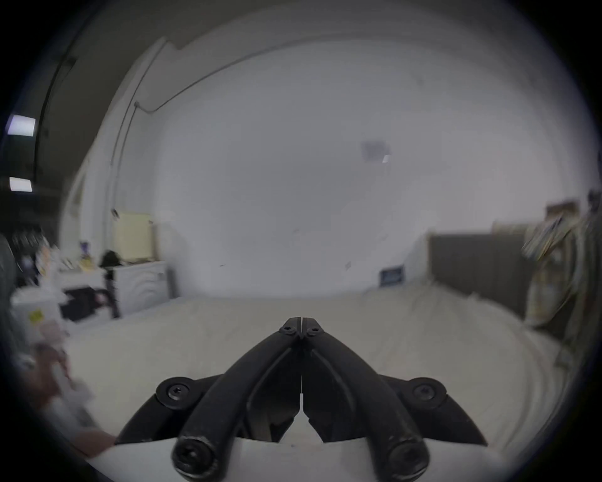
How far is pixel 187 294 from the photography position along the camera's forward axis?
137.9 cm

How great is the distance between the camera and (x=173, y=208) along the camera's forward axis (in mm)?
1457

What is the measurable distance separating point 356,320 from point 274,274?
2.253 feet

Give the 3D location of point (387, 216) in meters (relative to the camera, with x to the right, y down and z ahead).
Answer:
(0.620, -0.174, 1.175)

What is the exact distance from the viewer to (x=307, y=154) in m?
1.278

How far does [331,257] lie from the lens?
1219 millimetres

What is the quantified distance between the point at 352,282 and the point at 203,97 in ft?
8.713

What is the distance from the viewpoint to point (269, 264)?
4.192 ft

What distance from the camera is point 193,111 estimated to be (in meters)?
1.525

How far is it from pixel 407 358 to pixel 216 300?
139.0cm

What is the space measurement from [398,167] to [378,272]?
0.820 m

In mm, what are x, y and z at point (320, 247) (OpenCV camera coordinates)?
(137, 44, 1233)

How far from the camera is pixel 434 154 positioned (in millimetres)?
1117

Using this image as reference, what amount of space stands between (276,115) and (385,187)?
44.21 inches

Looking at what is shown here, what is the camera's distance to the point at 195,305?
1.171 m

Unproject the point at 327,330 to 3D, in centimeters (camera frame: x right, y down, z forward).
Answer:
(11.7, 38.6, 70.8)

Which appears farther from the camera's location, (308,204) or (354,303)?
(308,204)

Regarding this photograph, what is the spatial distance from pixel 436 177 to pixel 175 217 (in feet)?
7.784

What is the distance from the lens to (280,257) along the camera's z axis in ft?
4.164

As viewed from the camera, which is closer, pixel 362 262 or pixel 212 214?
pixel 362 262

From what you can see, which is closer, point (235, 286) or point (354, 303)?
point (354, 303)
